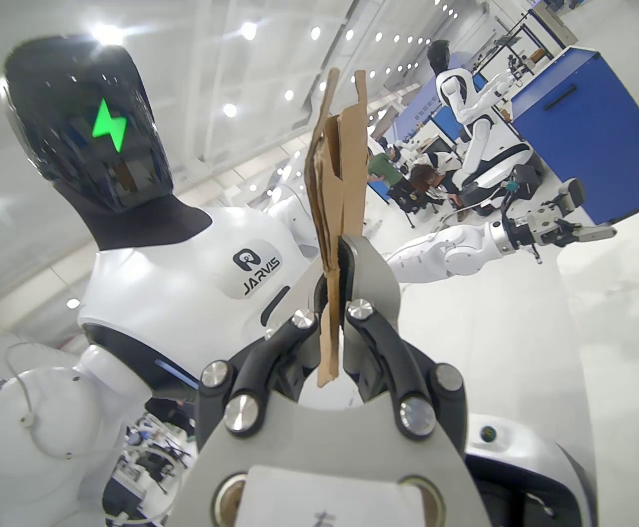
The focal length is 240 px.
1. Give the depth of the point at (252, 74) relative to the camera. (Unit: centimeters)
445.9 cm
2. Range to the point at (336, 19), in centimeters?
468.8 cm
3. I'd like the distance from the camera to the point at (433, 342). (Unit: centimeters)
177.6 cm
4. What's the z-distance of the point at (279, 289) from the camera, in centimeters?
33.5 cm
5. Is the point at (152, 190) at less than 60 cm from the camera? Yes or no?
Yes
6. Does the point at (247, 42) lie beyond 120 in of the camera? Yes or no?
Yes
